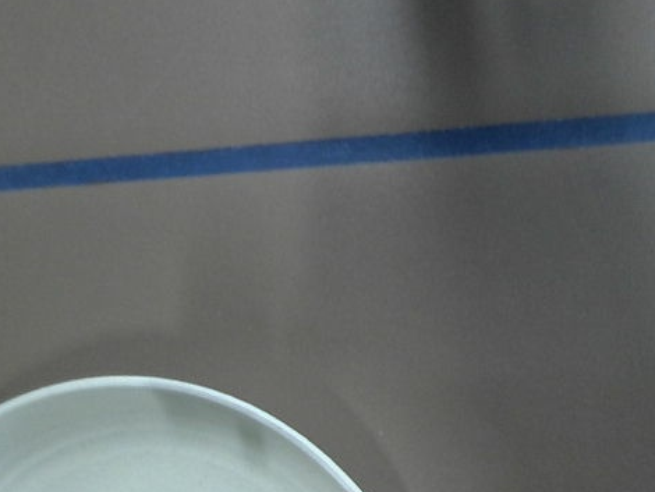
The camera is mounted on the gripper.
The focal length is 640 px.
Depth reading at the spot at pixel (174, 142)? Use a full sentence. The spot at pixel (174, 142) has a depth from the camera of 239 mm.
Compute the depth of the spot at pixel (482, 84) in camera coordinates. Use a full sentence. The distance from the camera to the spot at pixel (482, 84) is 222 mm.
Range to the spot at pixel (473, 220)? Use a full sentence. Relative to the camera, the spot at pixel (473, 220) sits at a depth of 218 mm.
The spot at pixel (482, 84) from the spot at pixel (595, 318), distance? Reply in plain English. Straight-line distance, the spot at pixel (482, 84) to the spot at pixel (595, 318): 88 mm.
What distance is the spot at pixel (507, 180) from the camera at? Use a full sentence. The spot at pixel (507, 180) is at a depth of 217 mm.
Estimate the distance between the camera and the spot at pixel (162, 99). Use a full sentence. The spot at pixel (162, 99) appears at a camera distance of 242 mm.
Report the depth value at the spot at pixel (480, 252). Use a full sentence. The scene depth at the spot at pixel (480, 252) is 216 mm.
